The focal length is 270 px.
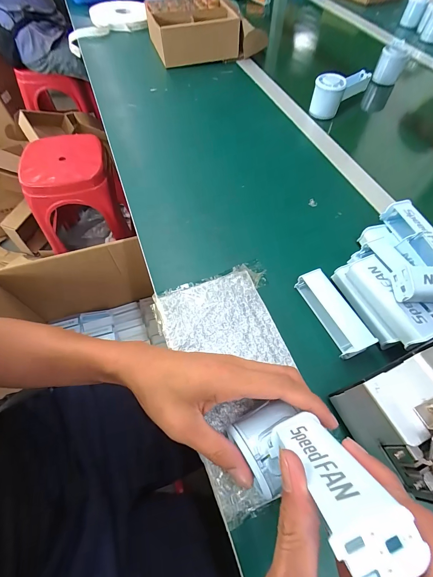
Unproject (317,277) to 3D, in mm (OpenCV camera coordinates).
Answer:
(121, -13, 325)

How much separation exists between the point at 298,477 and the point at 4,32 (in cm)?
173.3

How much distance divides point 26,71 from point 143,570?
1753 mm

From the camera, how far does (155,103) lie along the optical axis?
616 mm

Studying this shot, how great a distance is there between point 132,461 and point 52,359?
0.214 m

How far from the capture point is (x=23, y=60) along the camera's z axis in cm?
119.1

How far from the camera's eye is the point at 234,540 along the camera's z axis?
0.711 ft

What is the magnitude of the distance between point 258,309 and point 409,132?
1.636m

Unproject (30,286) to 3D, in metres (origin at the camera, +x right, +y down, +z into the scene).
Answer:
(-0.556, -0.006, 0.815)

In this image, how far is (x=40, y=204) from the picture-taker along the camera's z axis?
90.8cm

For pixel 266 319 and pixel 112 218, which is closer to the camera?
pixel 266 319

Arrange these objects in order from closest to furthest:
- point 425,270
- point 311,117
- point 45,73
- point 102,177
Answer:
point 425,270, point 311,117, point 102,177, point 45,73

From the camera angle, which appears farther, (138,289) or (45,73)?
(45,73)

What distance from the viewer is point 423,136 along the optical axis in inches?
54.51

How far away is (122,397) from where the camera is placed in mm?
458

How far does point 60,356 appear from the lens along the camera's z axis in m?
0.278

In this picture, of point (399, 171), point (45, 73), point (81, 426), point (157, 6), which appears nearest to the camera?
point (81, 426)

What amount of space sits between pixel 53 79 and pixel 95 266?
1.049 metres

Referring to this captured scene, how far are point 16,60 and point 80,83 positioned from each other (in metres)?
0.259

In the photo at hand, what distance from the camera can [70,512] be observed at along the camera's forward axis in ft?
1.092

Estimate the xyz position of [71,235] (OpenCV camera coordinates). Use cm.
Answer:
(-71.1, -26.2, 133.4)

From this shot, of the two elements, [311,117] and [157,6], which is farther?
[157,6]

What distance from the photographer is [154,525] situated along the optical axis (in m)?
0.439
